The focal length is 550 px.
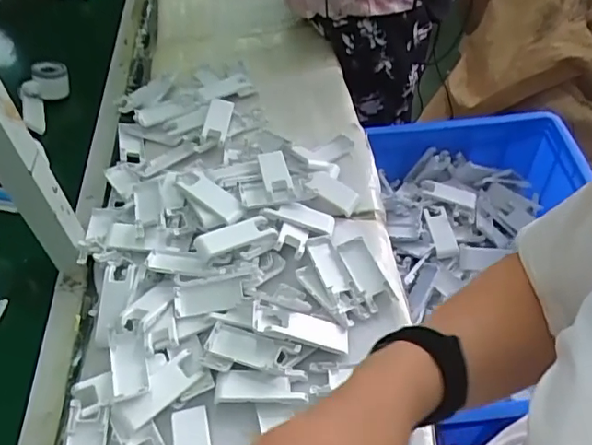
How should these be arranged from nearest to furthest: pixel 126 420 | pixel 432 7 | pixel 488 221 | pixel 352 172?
1. pixel 126 420
2. pixel 352 172
3. pixel 488 221
4. pixel 432 7

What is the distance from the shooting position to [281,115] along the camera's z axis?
0.898 metres

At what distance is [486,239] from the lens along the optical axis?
3.182 feet

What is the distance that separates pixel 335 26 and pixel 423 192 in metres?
0.350

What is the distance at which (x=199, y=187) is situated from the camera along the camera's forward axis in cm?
74.4

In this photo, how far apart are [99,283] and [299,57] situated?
547 millimetres

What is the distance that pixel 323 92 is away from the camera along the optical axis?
0.981m

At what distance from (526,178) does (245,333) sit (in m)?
0.680

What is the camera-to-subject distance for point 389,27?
1010 mm

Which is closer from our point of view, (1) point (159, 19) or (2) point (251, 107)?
(2) point (251, 107)

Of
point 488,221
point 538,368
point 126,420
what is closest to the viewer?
point 538,368

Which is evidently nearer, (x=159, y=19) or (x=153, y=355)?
(x=153, y=355)

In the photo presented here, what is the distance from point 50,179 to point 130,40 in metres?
0.478

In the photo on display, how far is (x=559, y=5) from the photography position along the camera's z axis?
5.224 feet

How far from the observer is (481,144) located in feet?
3.382

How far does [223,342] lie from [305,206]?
0.226m

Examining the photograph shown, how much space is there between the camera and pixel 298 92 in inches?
36.64

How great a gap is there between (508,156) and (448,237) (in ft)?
0.747

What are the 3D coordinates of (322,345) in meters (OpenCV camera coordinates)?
(0.032, 0.143, 0.649)

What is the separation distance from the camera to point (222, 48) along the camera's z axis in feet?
3.260

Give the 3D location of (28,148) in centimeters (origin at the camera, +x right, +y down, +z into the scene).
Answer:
(-28.4, -7.8, 59.4)

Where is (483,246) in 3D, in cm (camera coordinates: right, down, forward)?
(33.0, 4.2, 96.3)

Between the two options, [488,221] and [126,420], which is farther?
[488,221]
